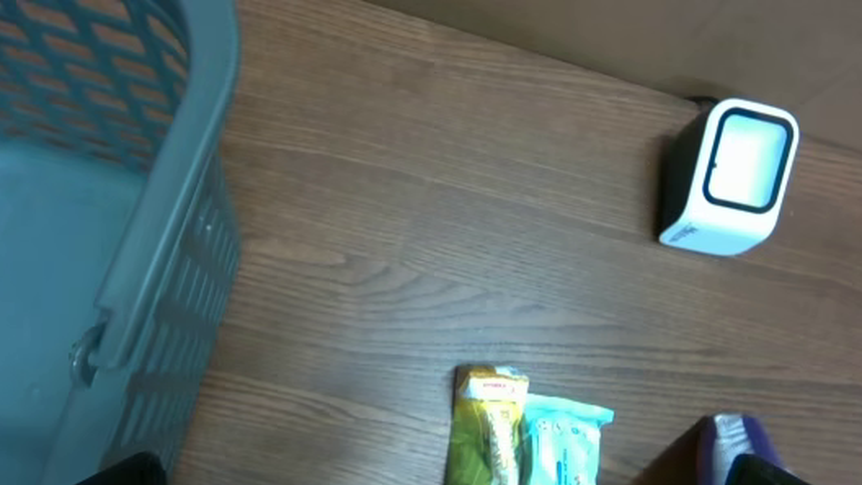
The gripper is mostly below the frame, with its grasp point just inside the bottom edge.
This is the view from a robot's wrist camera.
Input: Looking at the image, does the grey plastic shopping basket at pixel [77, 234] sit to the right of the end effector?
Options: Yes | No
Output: No
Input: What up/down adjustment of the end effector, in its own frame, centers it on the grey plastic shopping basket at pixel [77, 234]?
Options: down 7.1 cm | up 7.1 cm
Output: down 7.1 cm
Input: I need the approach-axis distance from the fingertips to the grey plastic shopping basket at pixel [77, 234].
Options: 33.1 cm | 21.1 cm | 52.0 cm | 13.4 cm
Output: 33.1 cm
